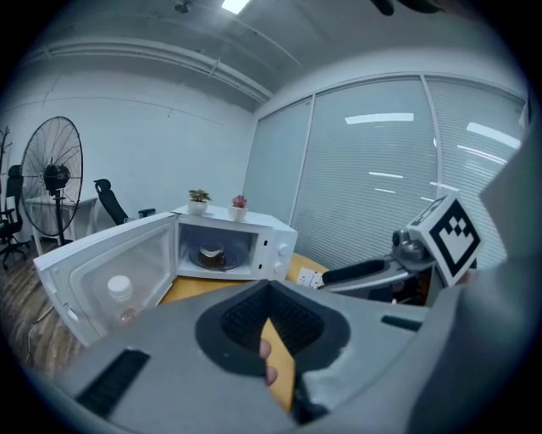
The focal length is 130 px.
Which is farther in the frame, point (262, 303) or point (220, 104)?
point (220, 104)

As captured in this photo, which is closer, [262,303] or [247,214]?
[262,303]

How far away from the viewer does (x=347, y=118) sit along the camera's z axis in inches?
33.78

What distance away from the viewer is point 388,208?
66.5 cm

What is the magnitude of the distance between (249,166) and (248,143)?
451mm

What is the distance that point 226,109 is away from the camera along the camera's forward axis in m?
1.74

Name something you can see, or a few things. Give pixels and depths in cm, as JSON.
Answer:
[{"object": "cup", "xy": [212, 255], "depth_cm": 43.8}]

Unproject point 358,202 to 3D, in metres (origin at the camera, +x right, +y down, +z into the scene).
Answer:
(0.651, -0.107, 0.819)

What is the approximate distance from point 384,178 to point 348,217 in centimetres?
38.4

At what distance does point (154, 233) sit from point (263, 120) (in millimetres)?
2292

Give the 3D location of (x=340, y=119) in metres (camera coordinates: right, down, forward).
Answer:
(0.652, -0.894, 0.907)

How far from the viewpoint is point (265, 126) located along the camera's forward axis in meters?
1.78

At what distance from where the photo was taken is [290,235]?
465 millimetres

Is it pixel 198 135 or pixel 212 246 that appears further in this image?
pixel 198 135

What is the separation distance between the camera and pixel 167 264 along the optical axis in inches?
12.74

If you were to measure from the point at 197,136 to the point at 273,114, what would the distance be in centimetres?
120.5

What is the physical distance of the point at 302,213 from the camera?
1.19 metres

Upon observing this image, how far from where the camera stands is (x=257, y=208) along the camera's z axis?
1737mm
